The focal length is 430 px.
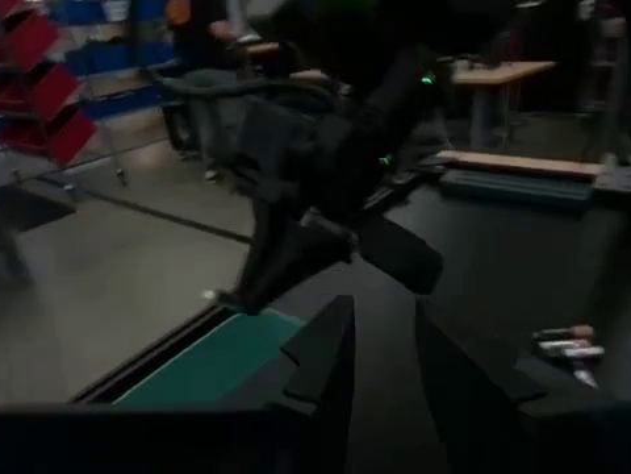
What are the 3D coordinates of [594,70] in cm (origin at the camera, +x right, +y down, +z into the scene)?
(198.0, -118.1, 287.3)

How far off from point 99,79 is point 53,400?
3.50 m

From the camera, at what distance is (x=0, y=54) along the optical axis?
3.17 metres

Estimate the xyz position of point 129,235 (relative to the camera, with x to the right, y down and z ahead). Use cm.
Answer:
(-122.3, -1.2, 289.3)

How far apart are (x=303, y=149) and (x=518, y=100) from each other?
352.3 centimetres

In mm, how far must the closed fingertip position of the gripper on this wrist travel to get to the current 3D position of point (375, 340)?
310

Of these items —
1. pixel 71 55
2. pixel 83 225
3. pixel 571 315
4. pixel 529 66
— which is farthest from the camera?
pixel 71 55

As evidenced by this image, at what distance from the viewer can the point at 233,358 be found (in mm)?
366

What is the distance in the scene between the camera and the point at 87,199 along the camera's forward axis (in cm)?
368.3

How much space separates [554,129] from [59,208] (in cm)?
394.9

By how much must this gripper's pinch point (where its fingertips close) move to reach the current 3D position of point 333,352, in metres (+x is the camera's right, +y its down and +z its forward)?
(-0.015, 0.000, -0.035)

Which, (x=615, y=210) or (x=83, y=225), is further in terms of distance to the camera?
(x=83, y=225)

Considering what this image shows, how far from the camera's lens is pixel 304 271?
294 millimetres

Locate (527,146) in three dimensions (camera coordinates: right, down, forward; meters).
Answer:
(1.499, -0.636, 2.903)

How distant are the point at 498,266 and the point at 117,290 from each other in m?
2.18

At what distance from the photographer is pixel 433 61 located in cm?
27.7

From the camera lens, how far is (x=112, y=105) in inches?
170.63

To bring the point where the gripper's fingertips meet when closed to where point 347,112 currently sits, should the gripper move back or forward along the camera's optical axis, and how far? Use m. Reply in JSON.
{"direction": "forward", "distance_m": 0.156}

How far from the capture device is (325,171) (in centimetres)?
24.3

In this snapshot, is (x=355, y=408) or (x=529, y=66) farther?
(x=529, y=66)

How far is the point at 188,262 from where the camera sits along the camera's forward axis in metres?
2.44

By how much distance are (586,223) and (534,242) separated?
0.10 m

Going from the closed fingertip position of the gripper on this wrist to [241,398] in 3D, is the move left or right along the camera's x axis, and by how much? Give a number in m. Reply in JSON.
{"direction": "left", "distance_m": 0.028}

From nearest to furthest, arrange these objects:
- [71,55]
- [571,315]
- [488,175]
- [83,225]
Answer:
[571,315] < [488,175] < [83,225] < [71,55]

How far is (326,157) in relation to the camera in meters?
0.23

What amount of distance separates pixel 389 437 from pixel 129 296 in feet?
7.02

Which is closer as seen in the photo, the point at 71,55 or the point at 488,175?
the point at 488,175
